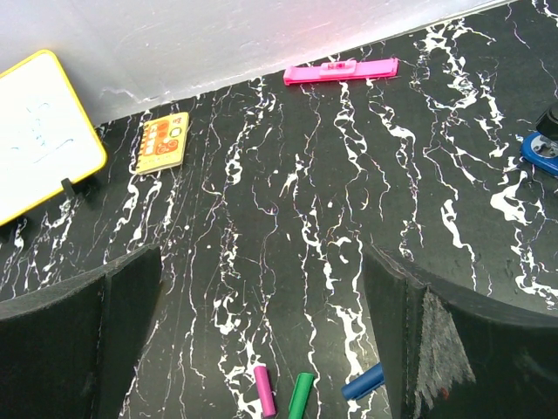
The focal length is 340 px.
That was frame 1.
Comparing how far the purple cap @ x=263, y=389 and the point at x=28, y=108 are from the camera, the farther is the point at x=28, y=108.
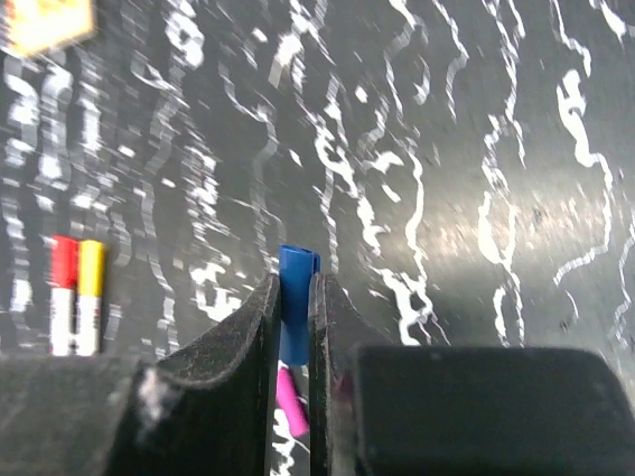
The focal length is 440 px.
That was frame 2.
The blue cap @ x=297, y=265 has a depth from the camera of fourteen centimetres.
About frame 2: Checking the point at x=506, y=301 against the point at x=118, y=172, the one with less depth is the point at x=506, y=301.
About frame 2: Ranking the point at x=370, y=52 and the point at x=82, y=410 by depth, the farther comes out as the point at x=370, y=52.
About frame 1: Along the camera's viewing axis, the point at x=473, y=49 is forty-two centimetres out.
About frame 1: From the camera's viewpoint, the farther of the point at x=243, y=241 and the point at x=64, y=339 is the point at x=243, y=241.
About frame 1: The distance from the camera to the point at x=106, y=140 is sixty-one centimetres.
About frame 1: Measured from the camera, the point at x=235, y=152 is forty-eight centimetres away.
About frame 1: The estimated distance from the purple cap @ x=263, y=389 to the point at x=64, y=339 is twenty-six centimetres.
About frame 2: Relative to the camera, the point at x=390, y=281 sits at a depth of twenty-seven centimetres.
